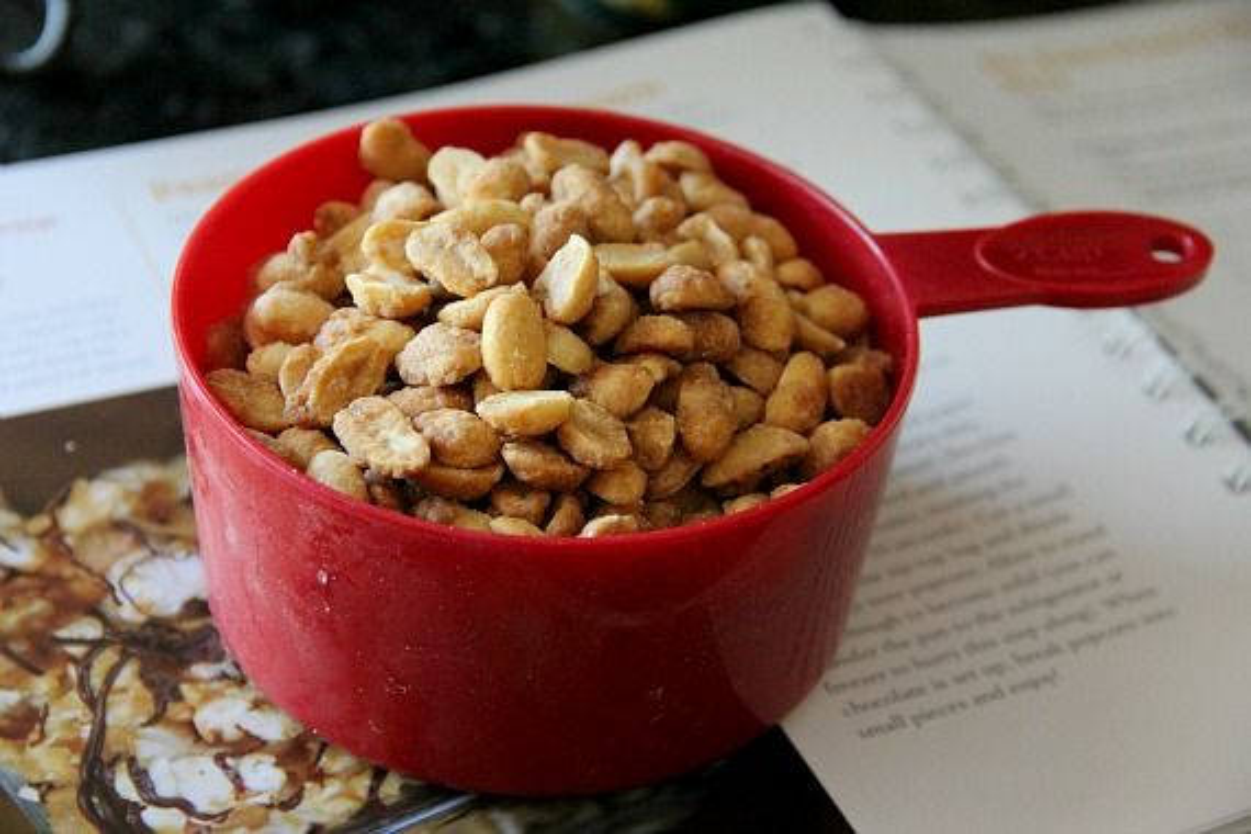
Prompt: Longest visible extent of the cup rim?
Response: 3.5 in

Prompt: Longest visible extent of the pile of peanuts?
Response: 3.2 in

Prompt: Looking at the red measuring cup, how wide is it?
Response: 3.3 in

